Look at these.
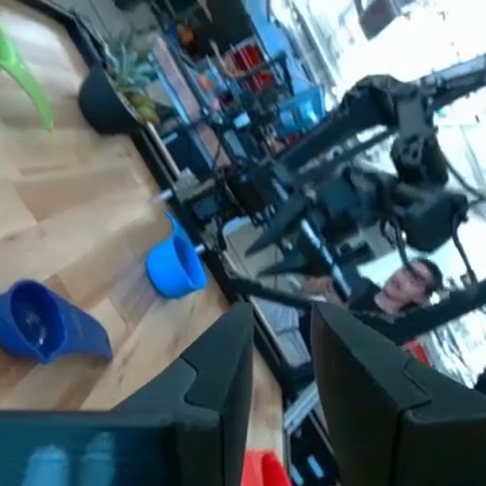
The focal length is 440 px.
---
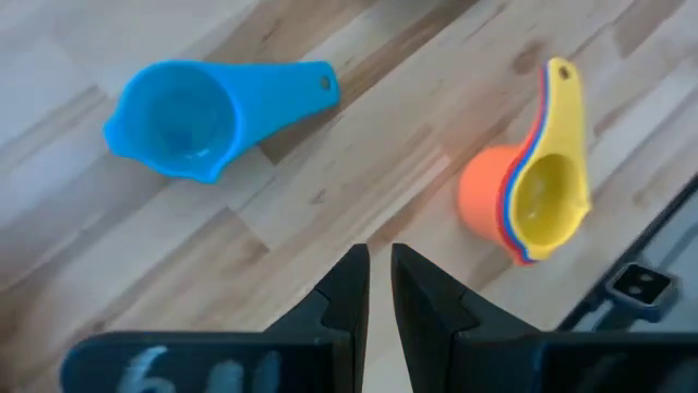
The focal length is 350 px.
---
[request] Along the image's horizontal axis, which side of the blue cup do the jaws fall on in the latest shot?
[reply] right
